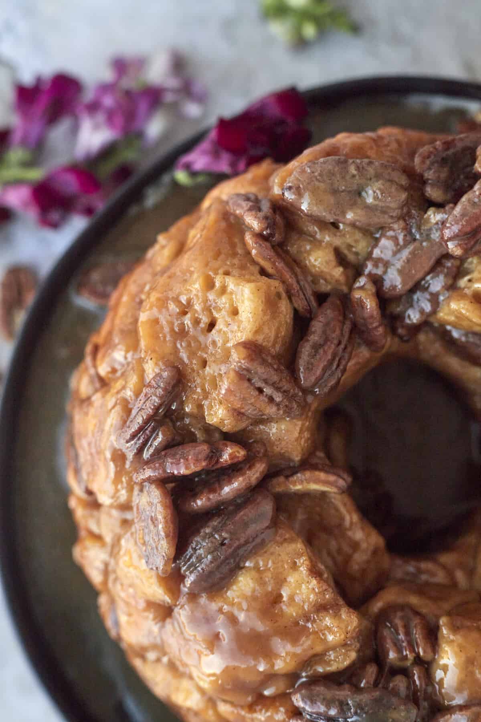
How long is the loose pecan piece at pixel (x=348, y=191) from one end to the other?
A) 111 millimetres
B) 29 millimetres
C) 57 millimetres
B
How wide is the loose pecan piece at pixel (x=348, y=191) from the gripper's point of view (mm)? No need to be exact.
15 millimetres.
Whats the length of the dried flower at pixel (x=250, y=137)
A) 161 millimetres
B) 44 millimetres
C) 84 millimetres
D) 309 millimetres
B
Need the farther of the dried flower at pixel (x=250, y=137) and the loose pecan piece at pixel (x=348, y=191) from the camera.
A) the loose pecan piece
B) the dried flower
B
